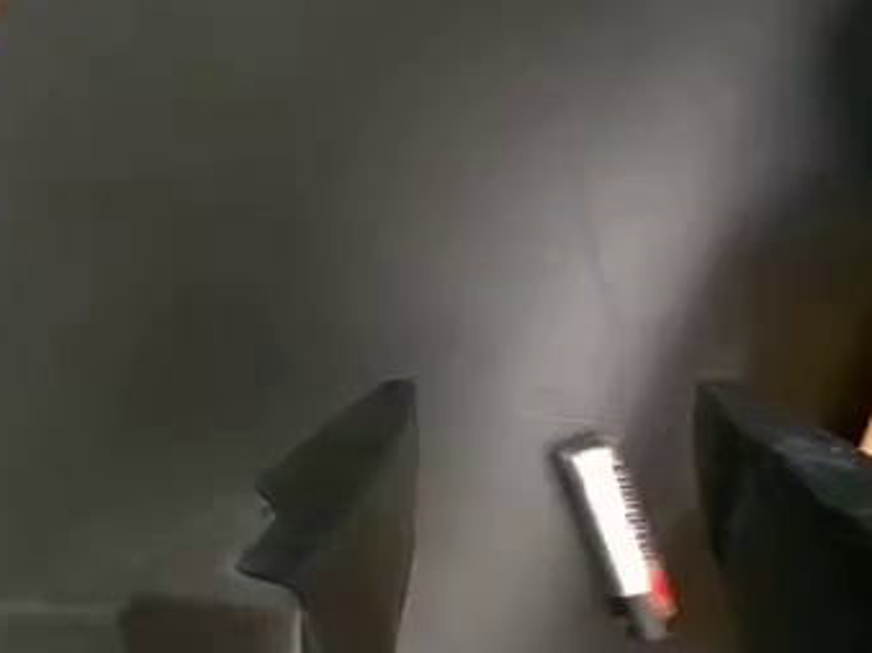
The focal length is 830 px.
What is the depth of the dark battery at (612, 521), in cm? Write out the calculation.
Real span ≈ 5.7 cm
Endpoints: (579, 434), (658, 638)
Span in the image = √((658 − 579)² + (638 − 434)²) = 219 px
Depth = focal length × real span / span in the image = 830 × 5.7 / 219 = 21.6 cm
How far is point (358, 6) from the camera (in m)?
0.213
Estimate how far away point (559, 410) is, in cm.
21.5
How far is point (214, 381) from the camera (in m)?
0.200
